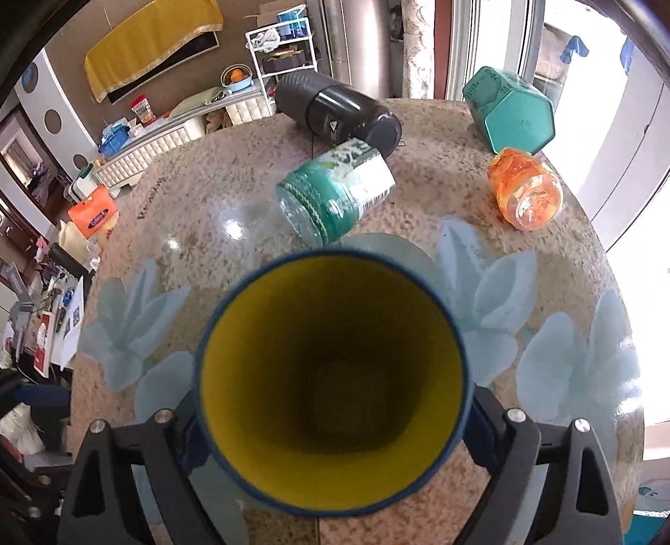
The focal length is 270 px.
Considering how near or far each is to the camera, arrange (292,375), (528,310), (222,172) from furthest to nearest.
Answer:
(222,172)
(528,310)
(292,375)

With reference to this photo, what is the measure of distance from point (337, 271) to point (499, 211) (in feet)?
0.716

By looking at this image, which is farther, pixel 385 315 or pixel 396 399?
pixel 396 399

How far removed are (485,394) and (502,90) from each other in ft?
0.986

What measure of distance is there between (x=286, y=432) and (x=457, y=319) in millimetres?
140

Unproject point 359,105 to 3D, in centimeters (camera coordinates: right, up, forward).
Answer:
(2.2, 16.3, 22.1)

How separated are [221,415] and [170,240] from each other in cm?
25.9

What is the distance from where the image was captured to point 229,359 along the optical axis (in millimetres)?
77

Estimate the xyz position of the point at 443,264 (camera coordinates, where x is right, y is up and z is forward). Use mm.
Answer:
(86, 7, 199)

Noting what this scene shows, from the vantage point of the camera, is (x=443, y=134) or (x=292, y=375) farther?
(x=443, y=134)

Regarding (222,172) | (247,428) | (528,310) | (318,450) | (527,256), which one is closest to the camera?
(247,428)

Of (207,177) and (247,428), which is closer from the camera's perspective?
(247,428)

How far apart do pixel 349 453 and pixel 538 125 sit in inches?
14.41

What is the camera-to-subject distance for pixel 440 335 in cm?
7.2

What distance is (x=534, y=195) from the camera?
0.552 feet

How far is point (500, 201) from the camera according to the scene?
192 millimetres

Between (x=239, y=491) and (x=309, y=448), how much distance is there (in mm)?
104

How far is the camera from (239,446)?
0.208ft

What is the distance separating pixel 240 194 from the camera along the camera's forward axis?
0.274m

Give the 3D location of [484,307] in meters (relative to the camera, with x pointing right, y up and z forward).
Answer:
(0.114, -0.025, 0.177)

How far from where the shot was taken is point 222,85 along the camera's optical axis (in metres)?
1.419

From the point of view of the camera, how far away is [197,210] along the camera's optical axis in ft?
0.904

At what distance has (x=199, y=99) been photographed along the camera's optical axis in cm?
134.1
